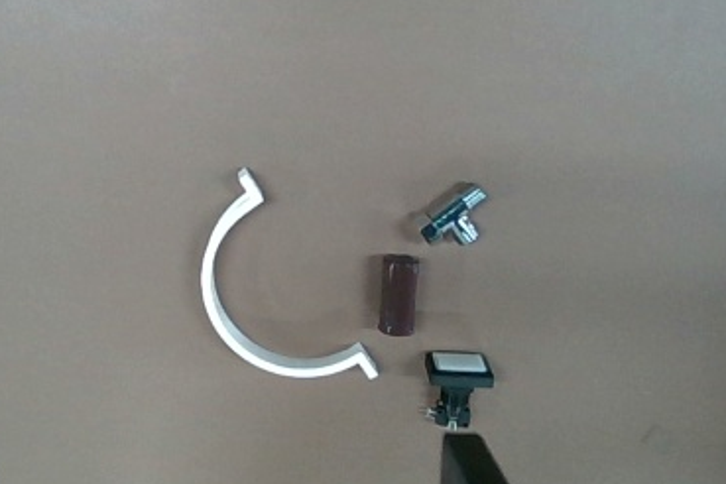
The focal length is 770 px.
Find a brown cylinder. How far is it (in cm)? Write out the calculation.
Location: (400, 268)
Opposite edges: (396, 335), (401, 255)
Span in the image = sqrt((401 - 396)**2 + (335 - 255)**2) = 80 px
Real span ~ 6.5 cm
Distance = focal length * real span / span in the image = 770 * 6.5 / 80 = 62.6 cm
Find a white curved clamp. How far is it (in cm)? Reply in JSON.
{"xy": [254, 355], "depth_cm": 62.2}
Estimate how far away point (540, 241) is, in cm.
61.8
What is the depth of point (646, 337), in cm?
62.9
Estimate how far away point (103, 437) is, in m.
0.661
